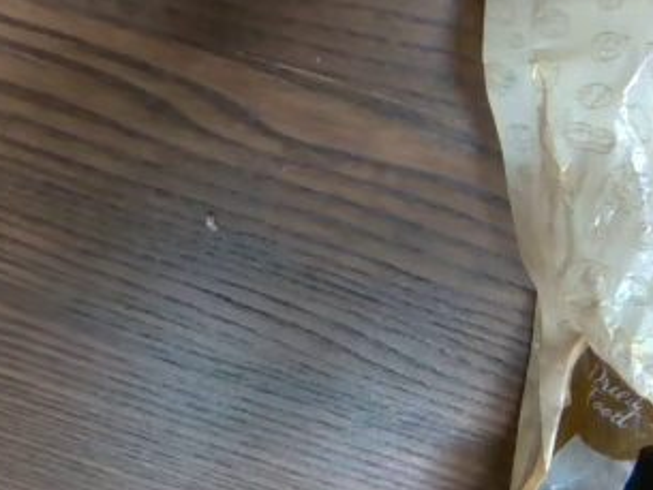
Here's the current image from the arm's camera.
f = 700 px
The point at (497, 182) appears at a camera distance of 15.3 centimetres.
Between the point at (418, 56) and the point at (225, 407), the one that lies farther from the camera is the point at (225, 407).
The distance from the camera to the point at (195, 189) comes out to 16.0 centimetres.
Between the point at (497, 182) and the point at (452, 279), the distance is 2.5 centimetres.
